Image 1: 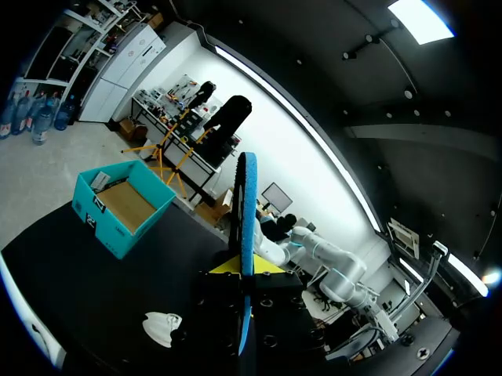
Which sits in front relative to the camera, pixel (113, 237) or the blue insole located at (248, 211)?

the blue insole located at (248, 211)

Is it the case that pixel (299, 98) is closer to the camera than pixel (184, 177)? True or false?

true

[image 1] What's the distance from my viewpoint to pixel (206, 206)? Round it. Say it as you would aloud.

two hundred sixty-nine centimetres

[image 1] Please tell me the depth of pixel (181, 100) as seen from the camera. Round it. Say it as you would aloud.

two hundred eighty-two centimetres

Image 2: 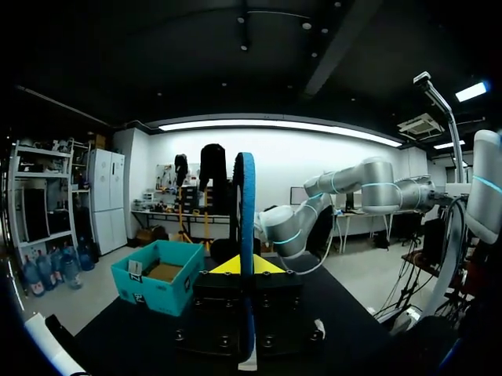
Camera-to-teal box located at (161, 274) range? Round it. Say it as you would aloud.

sixty-nine centimetres

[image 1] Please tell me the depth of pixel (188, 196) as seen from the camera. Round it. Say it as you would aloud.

two hundred ninety-seven centimetres

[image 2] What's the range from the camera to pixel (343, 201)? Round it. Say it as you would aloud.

three hundred twenty-one centimetres

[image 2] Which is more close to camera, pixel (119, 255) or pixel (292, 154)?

pixel (119, 255)

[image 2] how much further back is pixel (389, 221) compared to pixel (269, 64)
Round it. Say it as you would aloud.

seventy-six centimetres

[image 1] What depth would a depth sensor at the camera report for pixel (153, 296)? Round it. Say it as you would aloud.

forty centimetres

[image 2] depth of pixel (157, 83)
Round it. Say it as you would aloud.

two hundred thirty-six centimetres

